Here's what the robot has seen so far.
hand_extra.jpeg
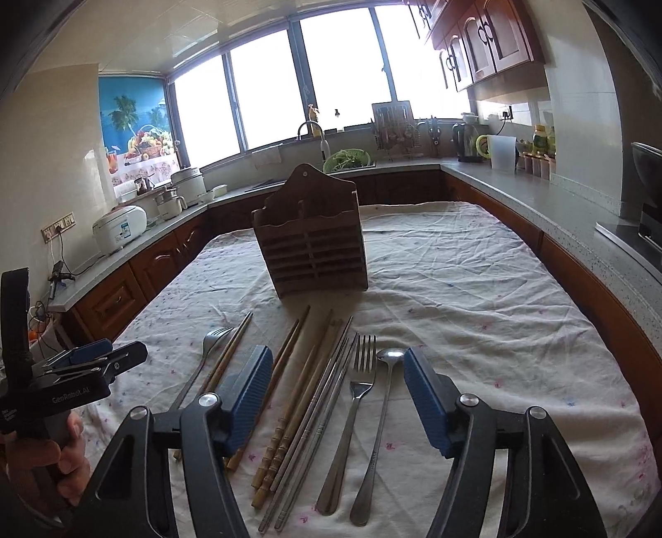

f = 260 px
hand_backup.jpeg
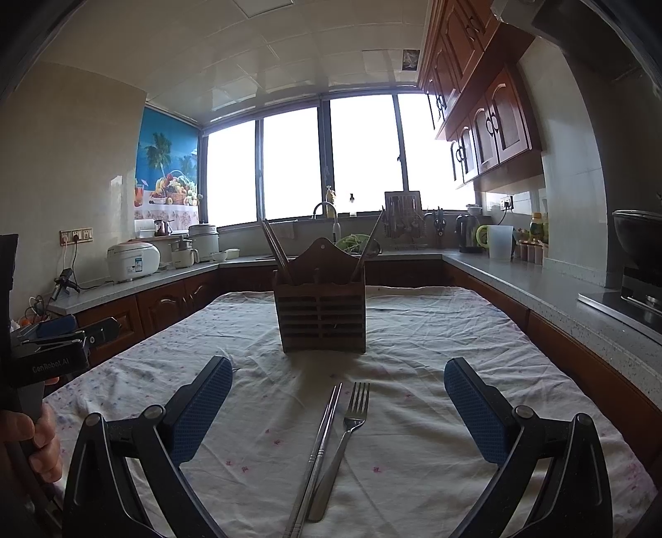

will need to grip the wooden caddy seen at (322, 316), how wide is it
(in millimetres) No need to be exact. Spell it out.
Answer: One hundred forty-four millimetres.
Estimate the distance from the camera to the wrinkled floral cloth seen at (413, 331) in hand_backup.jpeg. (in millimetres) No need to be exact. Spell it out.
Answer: Four hundred sixty-three millimetres.
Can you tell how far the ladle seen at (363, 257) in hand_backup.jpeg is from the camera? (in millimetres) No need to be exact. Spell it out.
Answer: Four hundred nineteen millimetres.
